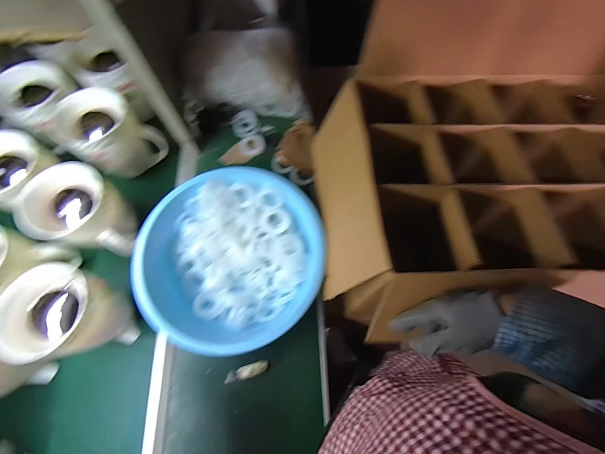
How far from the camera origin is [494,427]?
0.211m

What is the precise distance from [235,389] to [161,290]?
0.863 feet

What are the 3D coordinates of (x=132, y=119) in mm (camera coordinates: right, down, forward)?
(-406, -257, 644)

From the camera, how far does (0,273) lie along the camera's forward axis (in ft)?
1.633

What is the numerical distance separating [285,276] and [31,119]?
2.161 ft

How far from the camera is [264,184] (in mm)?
608

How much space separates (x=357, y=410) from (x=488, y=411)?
20.4 centimetres

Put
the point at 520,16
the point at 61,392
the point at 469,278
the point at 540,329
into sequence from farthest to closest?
1. the point at 61,392
2. the point at 520,16
3. the point at 469,278
4. the point at 540,329

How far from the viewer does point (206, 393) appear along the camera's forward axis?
1.909 feet

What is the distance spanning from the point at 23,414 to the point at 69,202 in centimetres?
43.5

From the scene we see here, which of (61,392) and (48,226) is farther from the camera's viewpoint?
(61,392)

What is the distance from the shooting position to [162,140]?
0.717m

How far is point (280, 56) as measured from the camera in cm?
74.3

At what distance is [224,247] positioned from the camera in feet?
1.966

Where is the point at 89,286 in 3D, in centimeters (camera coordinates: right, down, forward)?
(-37.7, 10.6, 47.7)

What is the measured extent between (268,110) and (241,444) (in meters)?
0.838

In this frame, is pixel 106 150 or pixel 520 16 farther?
pixel 106 150

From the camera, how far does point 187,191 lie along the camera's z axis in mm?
578

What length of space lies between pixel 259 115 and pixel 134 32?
1.115 ft

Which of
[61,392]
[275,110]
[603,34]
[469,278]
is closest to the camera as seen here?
[469,278]

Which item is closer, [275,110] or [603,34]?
[603,34]

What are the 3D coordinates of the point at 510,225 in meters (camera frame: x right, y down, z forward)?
(0.388, -0.003, 0.502)

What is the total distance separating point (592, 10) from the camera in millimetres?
469
